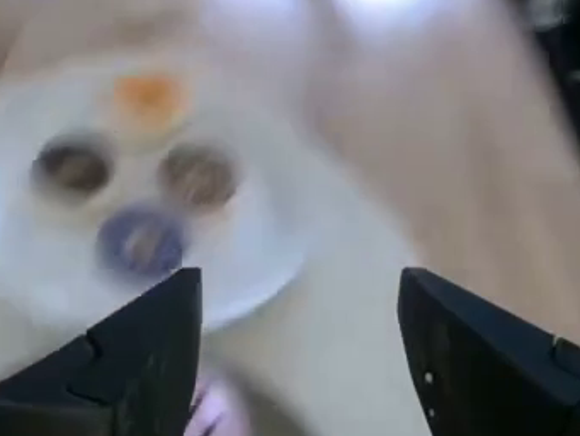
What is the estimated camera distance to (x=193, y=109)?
13.59 inches

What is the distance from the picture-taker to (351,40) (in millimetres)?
455

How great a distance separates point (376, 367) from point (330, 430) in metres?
0.04

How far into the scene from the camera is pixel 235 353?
0.27m

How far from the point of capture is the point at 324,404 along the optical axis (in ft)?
0.89

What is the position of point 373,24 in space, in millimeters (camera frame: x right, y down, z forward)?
(71, -167, 475)

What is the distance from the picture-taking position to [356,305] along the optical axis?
0.30 meters

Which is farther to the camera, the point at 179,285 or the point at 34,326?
the point at 34,326

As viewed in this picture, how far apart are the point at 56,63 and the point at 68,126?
7.6 centimetres

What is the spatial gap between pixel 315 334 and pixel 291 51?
23.6 cm

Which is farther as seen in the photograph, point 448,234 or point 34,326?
point 448,234

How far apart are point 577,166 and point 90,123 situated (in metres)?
0.35

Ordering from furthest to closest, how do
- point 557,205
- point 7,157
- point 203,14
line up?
point 203,14
point 557,205
point 7,157

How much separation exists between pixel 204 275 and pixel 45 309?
0.262ft

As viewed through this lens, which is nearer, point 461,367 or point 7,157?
point 461,367

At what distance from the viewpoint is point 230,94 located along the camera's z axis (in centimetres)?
35.7

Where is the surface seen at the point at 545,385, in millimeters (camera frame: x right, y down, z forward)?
(29, 19, 65)

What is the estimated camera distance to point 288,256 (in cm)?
28.6

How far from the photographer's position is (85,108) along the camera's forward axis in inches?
12.90

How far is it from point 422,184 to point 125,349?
1.076ft

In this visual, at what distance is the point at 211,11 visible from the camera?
43.6 centimetres

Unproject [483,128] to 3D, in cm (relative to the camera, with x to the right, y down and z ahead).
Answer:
(14.6, -6.8, 42.5)

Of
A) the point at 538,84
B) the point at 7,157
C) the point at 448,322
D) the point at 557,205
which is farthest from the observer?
the point at 538,84
